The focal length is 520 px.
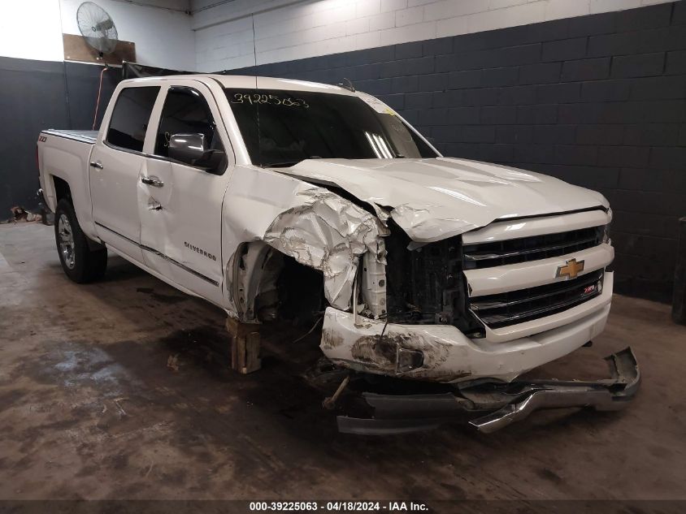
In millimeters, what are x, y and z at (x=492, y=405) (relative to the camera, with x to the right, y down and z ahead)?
(689, 687, 2391)

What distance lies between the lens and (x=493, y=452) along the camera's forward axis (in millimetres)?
2772

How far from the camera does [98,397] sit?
3.24 meters

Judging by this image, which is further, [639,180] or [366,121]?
[639,180]

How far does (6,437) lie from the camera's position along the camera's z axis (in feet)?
9.18

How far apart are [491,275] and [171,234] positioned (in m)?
2.25

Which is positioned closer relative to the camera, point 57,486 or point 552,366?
point 57,486

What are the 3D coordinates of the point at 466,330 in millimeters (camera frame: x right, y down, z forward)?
(557, 335, 2342)

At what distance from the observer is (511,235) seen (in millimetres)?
2348

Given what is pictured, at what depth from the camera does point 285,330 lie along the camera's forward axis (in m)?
4.44

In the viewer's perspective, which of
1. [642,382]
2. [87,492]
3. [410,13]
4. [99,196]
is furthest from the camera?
[410,13]

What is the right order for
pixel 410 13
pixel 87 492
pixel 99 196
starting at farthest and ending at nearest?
pixel 410 13 > pixel 99 196 > pixel 87 492

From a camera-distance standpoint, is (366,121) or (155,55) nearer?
(366,121)

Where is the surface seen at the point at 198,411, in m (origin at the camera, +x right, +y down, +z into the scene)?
(-0.86, 0.93, 3.10)

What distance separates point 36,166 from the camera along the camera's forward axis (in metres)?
9.46

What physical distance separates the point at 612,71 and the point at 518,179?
317 centimetres

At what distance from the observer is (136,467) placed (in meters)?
2.56

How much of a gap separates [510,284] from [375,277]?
24.2 inches

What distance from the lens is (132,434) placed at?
284 cm

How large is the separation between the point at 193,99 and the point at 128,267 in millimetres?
3394

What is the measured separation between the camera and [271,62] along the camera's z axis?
31.1ft

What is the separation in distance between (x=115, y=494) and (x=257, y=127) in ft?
7.15

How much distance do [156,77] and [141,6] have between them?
7868mm
